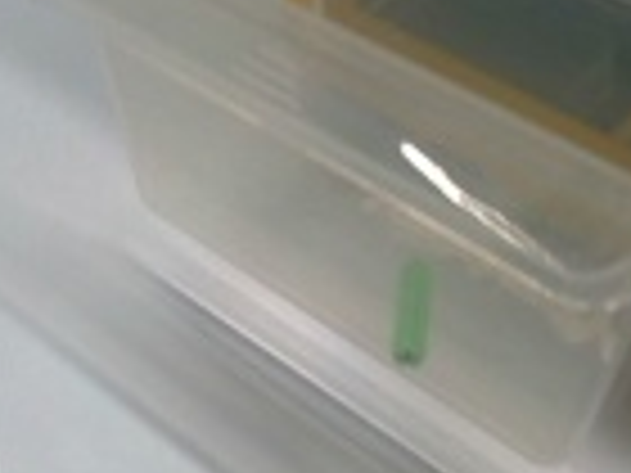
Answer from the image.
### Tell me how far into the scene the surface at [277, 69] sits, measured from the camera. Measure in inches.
The depth is 5.5 inches.

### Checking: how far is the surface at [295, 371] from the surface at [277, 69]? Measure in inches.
They're about 4.0 inches apart.

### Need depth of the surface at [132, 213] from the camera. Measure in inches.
Close to 10.2 inches.

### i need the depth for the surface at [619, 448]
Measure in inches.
The surface at [619, 448] sits about 8.3 inches away.

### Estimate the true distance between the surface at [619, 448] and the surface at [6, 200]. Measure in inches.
6.6 inches

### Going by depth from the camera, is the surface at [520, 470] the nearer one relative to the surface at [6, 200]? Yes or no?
yes

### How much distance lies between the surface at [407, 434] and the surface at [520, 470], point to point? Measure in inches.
Roughly 1.0 inches in a straight line.

